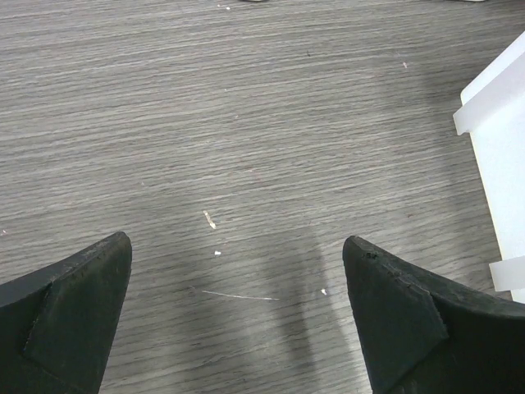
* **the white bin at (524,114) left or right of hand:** right
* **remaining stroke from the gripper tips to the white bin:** 0.055 m
